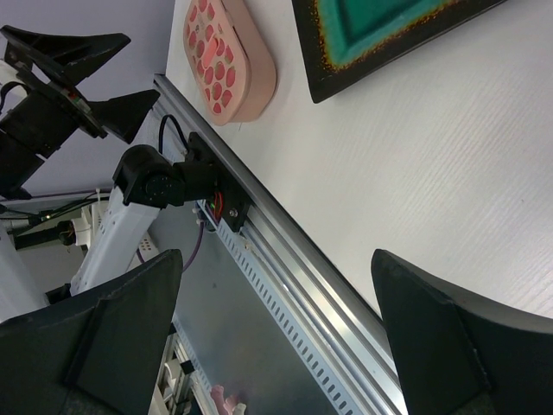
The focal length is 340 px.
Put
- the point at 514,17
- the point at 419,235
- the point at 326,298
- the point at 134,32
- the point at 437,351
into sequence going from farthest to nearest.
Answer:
the point at 134,32
the point at 326,298
the point at 419,235
the point at 514,17
the point at 437,351

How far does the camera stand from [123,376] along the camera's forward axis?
0.093 m

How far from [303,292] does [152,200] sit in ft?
0.800

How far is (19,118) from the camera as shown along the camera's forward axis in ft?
1.157

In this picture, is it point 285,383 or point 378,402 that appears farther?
point 285,383

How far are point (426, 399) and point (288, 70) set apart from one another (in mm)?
373

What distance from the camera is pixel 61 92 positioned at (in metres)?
0.346

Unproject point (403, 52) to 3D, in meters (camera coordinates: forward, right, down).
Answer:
(0.259, 0.095, -0.122)

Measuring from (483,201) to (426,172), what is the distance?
0.164ft

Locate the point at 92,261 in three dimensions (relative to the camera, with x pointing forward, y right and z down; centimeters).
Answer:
(49.3, -27.6, 7.4)

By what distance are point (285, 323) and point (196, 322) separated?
12.55 inches

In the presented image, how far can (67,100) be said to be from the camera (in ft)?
1.144

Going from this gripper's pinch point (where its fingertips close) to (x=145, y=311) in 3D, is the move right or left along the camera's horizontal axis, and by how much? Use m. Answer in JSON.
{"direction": "left", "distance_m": 0.041}

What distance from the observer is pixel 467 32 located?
0.245m

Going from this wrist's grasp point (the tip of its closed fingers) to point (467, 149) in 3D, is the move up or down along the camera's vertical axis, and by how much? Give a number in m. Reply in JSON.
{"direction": "up", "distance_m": 0.067}

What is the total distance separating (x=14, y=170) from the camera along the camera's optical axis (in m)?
0.357

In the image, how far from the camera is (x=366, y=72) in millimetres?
287

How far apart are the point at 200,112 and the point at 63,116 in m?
0.242

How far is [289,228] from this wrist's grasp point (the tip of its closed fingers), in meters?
0.292

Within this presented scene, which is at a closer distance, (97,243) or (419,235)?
(419,235)

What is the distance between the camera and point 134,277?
0.106m

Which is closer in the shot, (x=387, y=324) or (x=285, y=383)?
(x=387, y=324)

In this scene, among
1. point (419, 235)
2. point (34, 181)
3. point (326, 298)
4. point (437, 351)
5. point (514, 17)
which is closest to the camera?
point (437, 351)

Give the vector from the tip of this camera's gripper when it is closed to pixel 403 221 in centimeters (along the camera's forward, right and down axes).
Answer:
(15.9, 11.5, -1.0)

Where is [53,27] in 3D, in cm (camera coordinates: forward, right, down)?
(56.1, -38.1, -30.9)

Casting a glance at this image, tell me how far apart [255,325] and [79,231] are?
1120 millimetres

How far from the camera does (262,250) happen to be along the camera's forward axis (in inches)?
19.26
